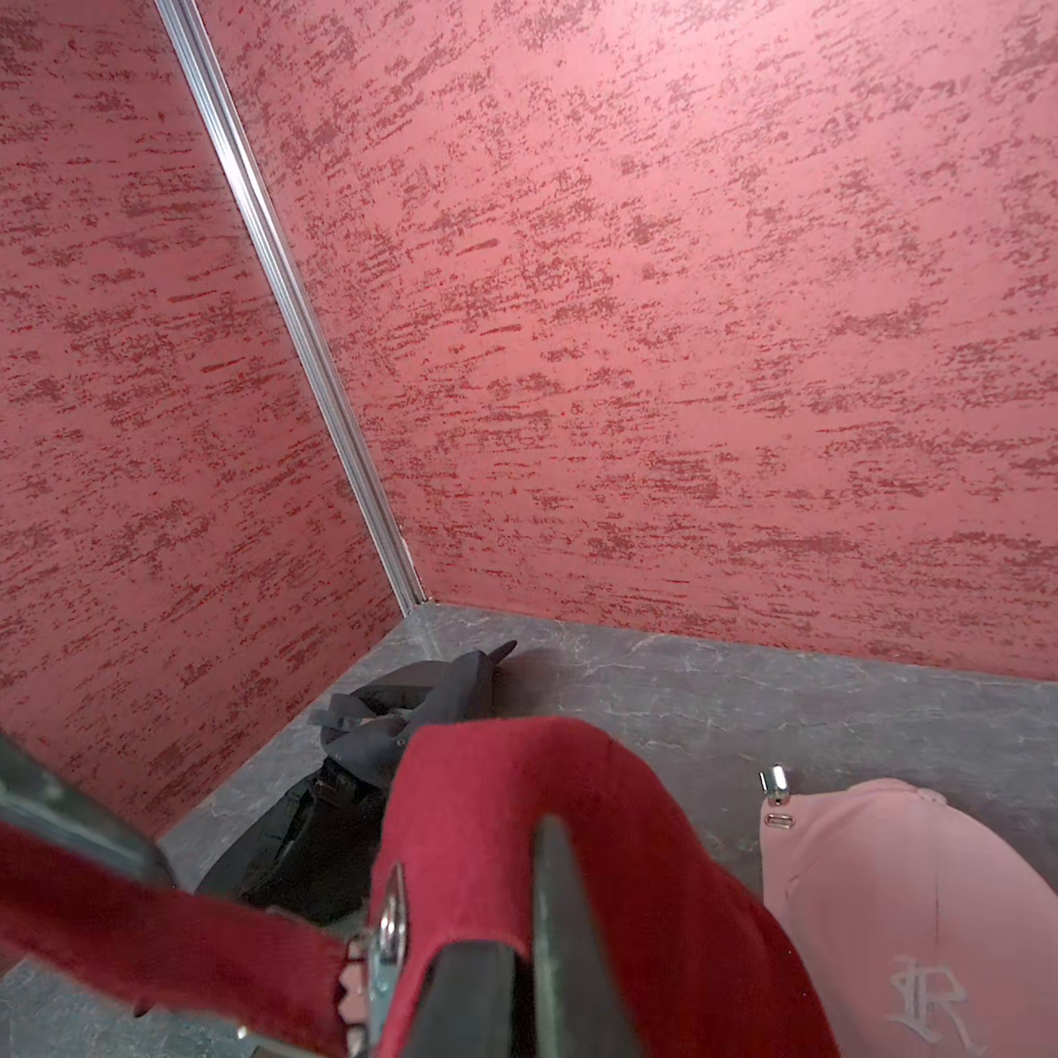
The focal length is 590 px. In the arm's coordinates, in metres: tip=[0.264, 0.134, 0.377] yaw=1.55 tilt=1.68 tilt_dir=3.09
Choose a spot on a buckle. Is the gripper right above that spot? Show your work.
Buckle: at (387, 924)
Going straight down, the gripper lands: below the image
Gap right in the image ≈ -0.016 m
Gap up in the image ≈ -0.017 m (as if seen from straight overhead; perspective puts the point's pixel above the landing spot)
Image right, in the arm's axes = (cos(yaw), sin(yaw)) = (cos(1.55), sin(1.55)) = (0.021, 1.000)
Image up, in the arm's axes = (-sin(yaw), cos(yaw)) = (-1.000, 0.021)
Move = gap right × image right + gap up × image up = -0.016 × (0.021, 1.000) + (-0.017) × (-1.000, 0.021) = (0.017, -0.016) m
New position = tip + move = (0.264, 0.134) + (0.017, -0.016) = (0.281, 0.118) m
Distance to move = √(0.017² + (-0.016)²) = 0.023 m
Lined up (within 0.02 m)? 0.023 ≥ 0.02, so no
